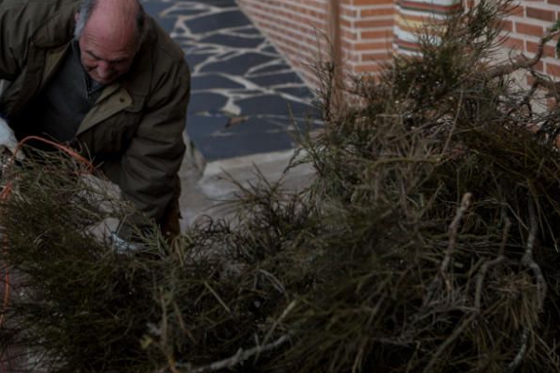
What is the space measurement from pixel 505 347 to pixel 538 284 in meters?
0.17

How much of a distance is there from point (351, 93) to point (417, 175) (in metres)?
0.58

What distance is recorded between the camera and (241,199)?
2752 millimetres

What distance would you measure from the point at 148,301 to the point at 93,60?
1.36 metres

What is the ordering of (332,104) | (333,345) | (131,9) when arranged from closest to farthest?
(333,345) < (332,104) < (131,9)

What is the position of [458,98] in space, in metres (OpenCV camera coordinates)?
(0.47, -0.23, 2.60)

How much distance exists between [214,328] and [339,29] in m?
5.59

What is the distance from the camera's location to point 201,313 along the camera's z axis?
2.38m

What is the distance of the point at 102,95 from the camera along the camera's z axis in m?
3.73

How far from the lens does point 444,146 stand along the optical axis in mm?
2391

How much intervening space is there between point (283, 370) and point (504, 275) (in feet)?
1.82

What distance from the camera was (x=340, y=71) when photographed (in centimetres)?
314

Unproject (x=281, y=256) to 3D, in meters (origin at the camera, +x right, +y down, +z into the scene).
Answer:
(0.00, 0.17, 2.45)

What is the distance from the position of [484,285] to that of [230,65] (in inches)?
286

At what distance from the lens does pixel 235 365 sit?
2.32 meters

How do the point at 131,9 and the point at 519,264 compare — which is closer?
the point at 519,264

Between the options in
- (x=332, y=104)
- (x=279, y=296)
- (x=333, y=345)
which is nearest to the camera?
(x=333, y=345)

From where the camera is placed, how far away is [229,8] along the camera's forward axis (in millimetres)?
11070

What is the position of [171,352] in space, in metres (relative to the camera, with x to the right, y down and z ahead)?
(-0.24, 0.36, 2.20)

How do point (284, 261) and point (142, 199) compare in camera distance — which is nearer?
point (284, 261)

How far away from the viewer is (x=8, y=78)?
4.07m

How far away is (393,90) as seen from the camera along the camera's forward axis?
2.66 metres

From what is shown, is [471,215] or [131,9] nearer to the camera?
[471,215]
